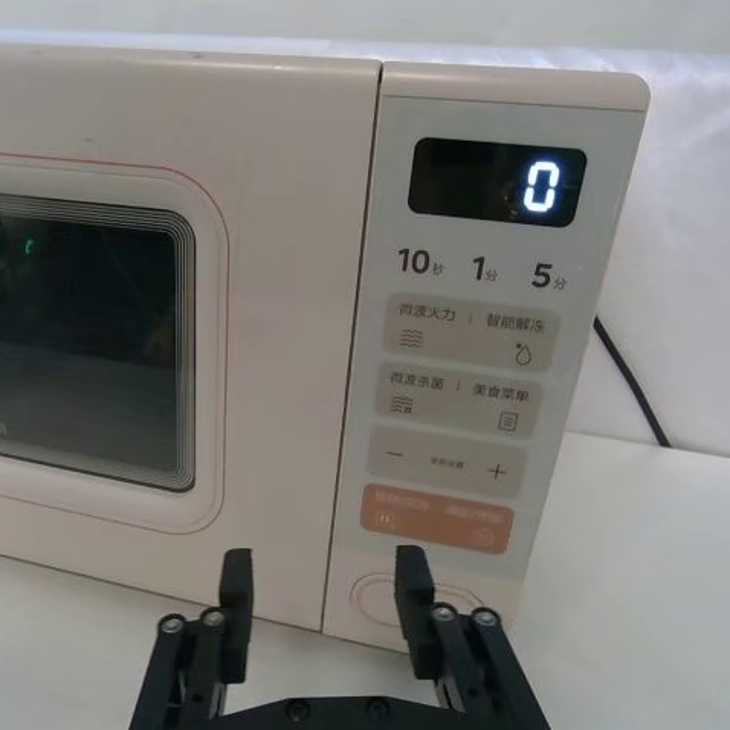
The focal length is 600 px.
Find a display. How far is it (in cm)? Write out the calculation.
Position in the image: (465, 179)
Endpoints: (412, 174), (580, 189)
Span in pixels = sqrt((580 - 412)**2 + (189 - 174)**2) = 169 px
Actual span ~ 5.4 cm
Distance from the camera = focal length * actual span / span in pixels = 600 * 5.4 / 169 = 19.2 cm
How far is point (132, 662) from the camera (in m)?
0.28
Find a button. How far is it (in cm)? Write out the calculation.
Position in the image: (460, 465)
Endpoints: (370, 450), (521, 474)
Span in pixels = sqrt((521 - 370)**2 + (474 - 450)**2) = 153 px
Actual span ~ 5.9 cm
Distance from the camera = focal length * actual span / span in pixels = 600 * 5.9 / 153 = 23.1 cm
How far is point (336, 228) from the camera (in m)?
0.22
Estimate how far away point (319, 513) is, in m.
0.26
